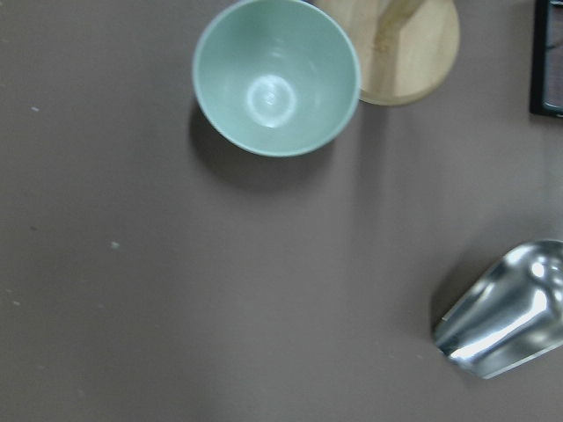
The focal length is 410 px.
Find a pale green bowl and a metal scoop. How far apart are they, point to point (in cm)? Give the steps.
Pale green bowl: pixel (276, 74), depth ≈ 37.3 cm
Metal scoop: pixel (505, 323), depth ≈ 36.9 cm
Gap across the image ≈ 30.8 cm
Depth gap = 37.3 - 36.9 = 0.4 cm
Distance = sqrt(gap across the image^2 + depth gap^2) = sqrt(30.8^2 + 0.4^2) = 30.8 cm
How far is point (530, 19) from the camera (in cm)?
42.6
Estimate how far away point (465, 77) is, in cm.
41.0
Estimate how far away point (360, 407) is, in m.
0.37
